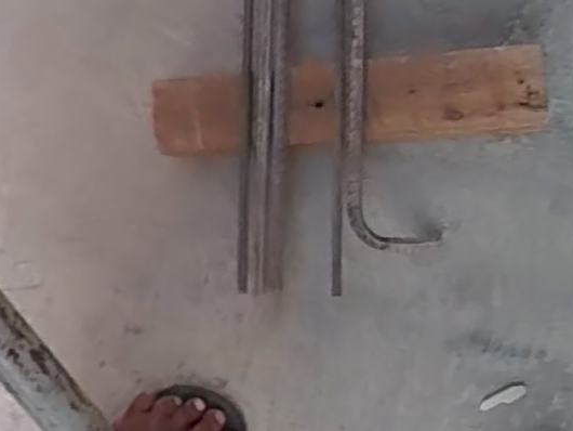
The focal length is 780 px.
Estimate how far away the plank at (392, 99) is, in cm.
70.7
